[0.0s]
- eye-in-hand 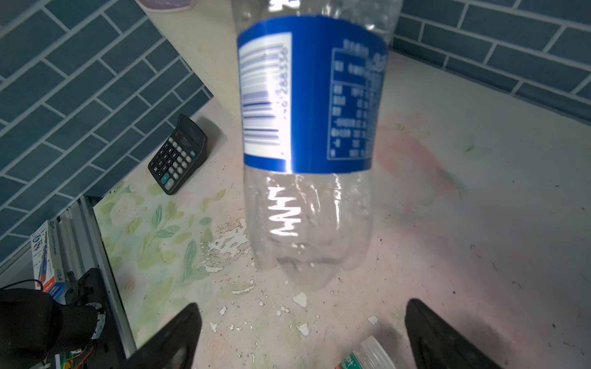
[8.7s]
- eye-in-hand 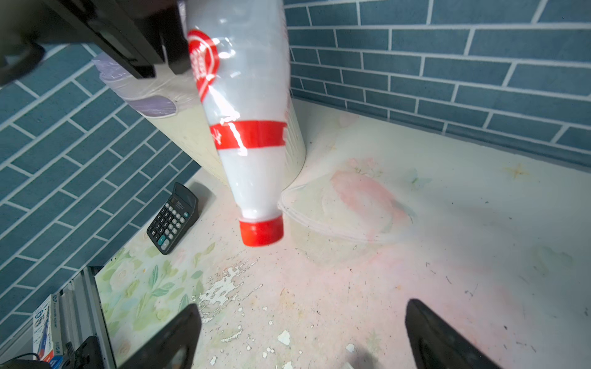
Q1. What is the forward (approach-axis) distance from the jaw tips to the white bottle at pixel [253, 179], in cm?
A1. 5.2 centimeters.

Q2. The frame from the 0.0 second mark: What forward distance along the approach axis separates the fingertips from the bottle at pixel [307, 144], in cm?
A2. 0.7 centimeters.

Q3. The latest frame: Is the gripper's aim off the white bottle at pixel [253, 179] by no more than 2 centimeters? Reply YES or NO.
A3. NO.

